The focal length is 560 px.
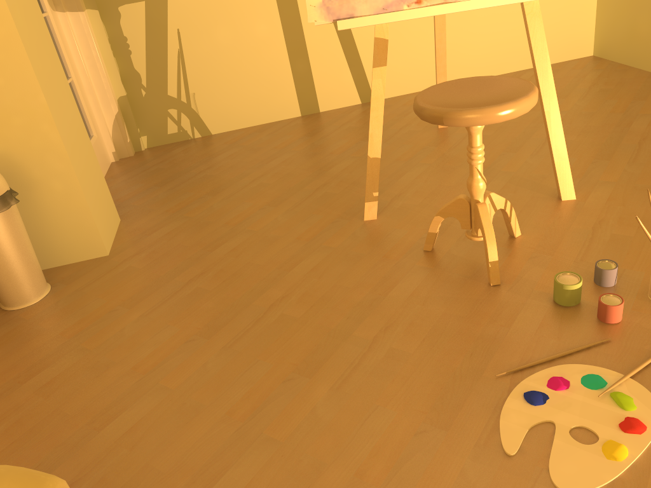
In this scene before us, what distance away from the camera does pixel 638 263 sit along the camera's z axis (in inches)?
67.0

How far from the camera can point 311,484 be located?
1208mm

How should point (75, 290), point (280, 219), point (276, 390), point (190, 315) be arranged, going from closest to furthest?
point (276, 390), point (190, 315), point (75, 290), point (280, 219)

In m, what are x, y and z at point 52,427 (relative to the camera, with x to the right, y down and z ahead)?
(-0.72, 0.48, 1.49)

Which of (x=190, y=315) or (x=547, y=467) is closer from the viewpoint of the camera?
(x=547, y=467)

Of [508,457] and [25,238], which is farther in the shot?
[25,238]

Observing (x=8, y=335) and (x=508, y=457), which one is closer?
(x=508, y=457)

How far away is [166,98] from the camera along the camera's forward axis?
3.42 metres

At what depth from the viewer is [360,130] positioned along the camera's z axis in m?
3.18

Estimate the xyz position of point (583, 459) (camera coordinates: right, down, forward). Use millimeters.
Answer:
(527, 440, 1152)

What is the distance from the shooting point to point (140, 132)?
349 cm

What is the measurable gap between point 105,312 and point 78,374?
1.04ft

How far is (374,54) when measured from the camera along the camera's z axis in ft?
6.59

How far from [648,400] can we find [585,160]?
4.54 ft

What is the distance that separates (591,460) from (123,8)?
10.3ft

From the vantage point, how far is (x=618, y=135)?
2550 millimetres

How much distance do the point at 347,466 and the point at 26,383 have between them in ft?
3.38

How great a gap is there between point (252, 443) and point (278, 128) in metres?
2.44

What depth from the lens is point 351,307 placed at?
1739 mm

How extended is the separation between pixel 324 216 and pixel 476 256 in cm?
69

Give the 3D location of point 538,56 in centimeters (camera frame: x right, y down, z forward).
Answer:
(74, -65, 195)

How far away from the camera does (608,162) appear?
2.33 metres

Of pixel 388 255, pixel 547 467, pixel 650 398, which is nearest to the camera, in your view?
pixel 547 467
